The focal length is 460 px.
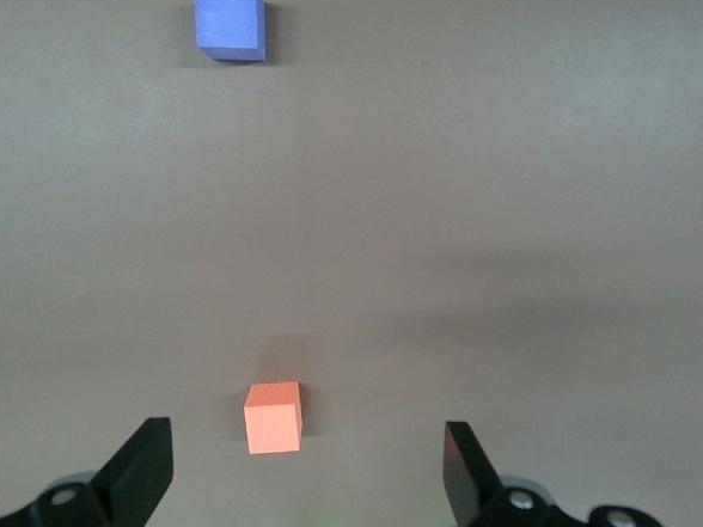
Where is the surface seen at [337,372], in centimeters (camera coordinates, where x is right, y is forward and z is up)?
(-1.8, 59.5, -14.0)

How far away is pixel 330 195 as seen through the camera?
0.546 meters

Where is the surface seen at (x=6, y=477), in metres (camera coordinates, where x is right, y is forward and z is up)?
(-0.458, 0.601, -0.284)

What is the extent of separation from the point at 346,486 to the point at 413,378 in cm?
18.3

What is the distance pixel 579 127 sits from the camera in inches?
21.39

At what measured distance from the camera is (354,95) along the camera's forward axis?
0.522 meters

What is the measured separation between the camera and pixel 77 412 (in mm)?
587

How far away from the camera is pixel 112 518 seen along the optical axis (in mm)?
114

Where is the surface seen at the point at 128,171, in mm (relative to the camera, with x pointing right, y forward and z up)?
(-258, 527, 107)

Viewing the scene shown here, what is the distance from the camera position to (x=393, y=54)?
51.5 cm

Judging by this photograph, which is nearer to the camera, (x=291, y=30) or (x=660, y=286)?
(x=291, y=30)

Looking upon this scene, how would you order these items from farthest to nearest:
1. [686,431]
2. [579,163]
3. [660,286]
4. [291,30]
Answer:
1. [686,431]
2. [660,286]
3. [579,163]
4. [291,30]

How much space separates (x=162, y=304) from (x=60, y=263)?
0.128 metres

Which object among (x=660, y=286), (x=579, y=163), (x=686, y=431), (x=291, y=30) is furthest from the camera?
(x=686, y=431)

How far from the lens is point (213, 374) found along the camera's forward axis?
587 millimetres

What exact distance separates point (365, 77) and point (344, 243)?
0.627 feet

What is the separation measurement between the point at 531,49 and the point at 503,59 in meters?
0.033

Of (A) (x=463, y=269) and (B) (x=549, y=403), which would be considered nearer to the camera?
(A) (x=463, y=269)

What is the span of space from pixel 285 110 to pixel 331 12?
11.6 cm

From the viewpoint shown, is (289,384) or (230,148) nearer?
(230,148)

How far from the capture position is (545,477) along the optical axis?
64.7 centimetres

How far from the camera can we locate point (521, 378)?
610mm

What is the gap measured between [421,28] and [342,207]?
21.7cm
